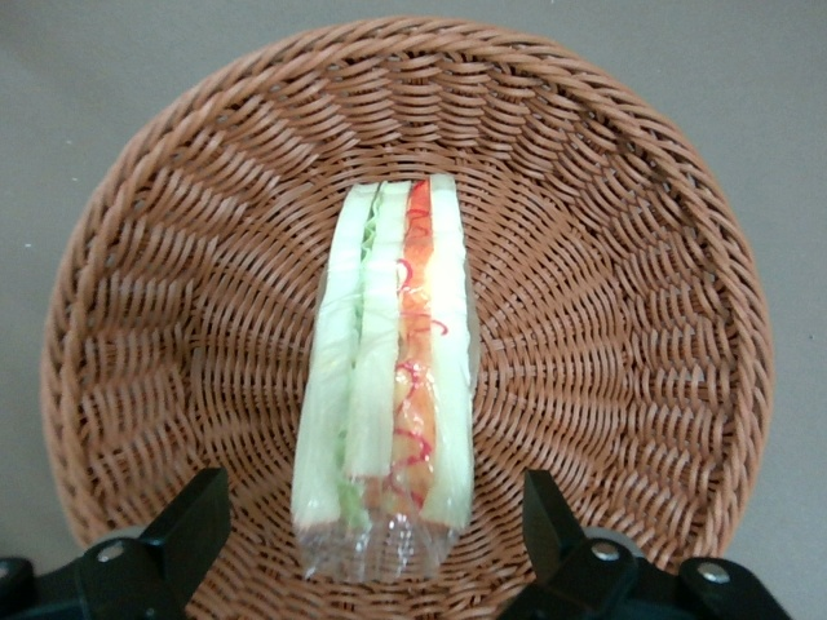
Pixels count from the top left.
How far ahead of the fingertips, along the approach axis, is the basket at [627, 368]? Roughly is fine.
9cm from the fingertips.

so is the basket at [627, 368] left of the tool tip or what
no

